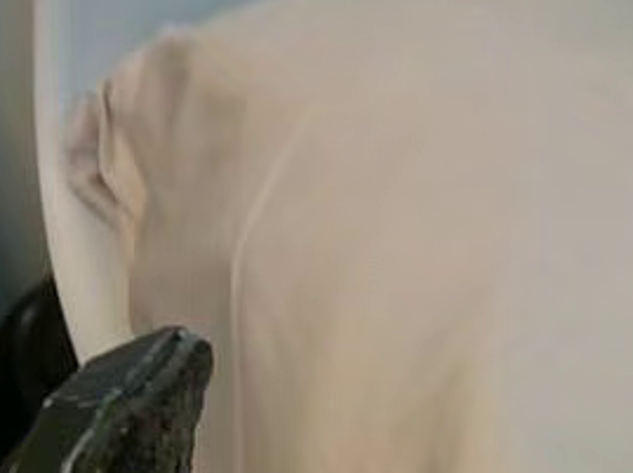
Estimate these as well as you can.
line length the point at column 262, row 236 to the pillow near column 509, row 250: 9 centimeters
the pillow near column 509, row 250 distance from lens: 25 centimeters
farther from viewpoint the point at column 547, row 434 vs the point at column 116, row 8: the point at column 116, row 8
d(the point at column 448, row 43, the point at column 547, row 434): 17 centimeters
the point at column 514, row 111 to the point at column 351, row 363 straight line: 10 centimeters
